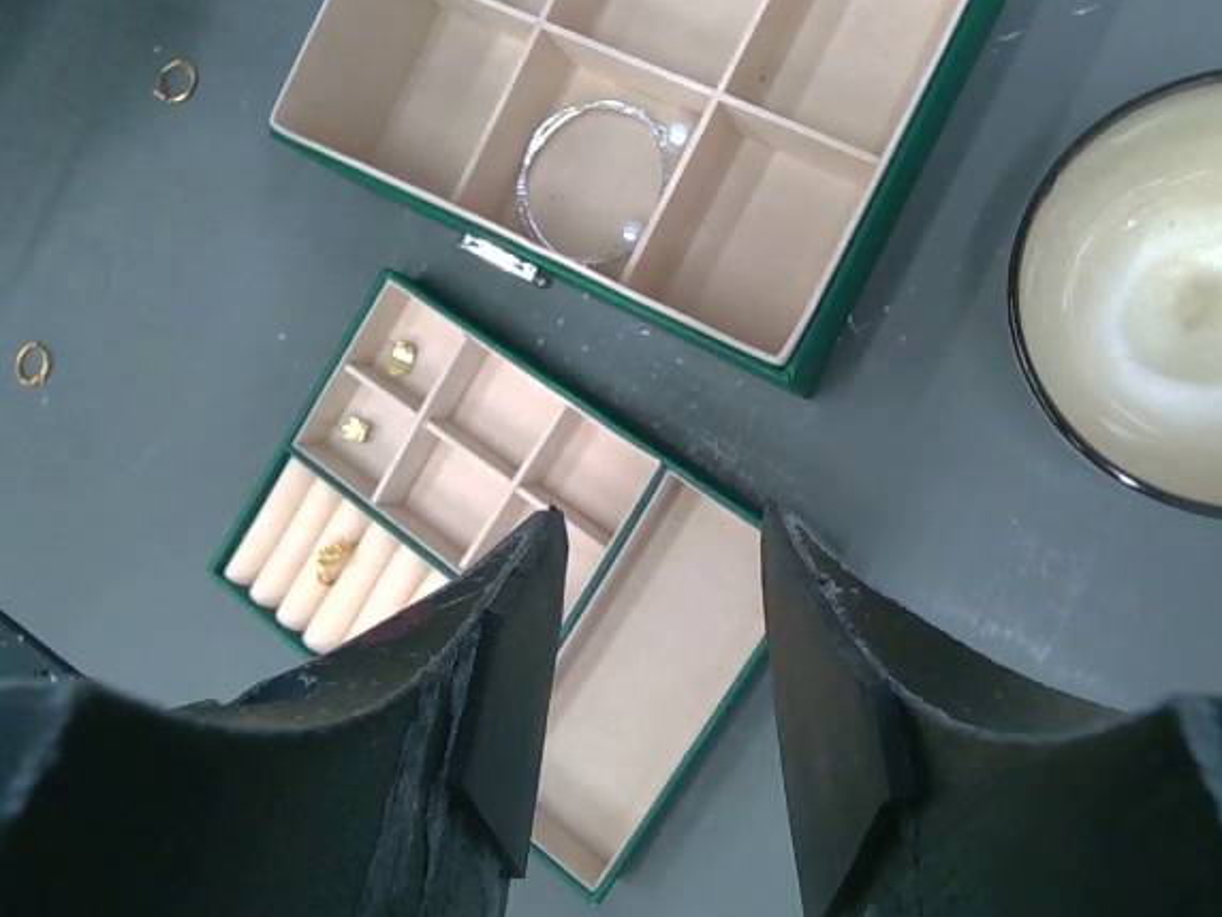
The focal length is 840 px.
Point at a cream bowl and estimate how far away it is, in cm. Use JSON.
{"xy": [1188, 263], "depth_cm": 28.3}
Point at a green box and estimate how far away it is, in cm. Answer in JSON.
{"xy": [800, 35], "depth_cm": 33.1}
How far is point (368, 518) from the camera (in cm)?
34.5
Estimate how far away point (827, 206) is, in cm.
32.4
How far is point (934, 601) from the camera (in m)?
0.308
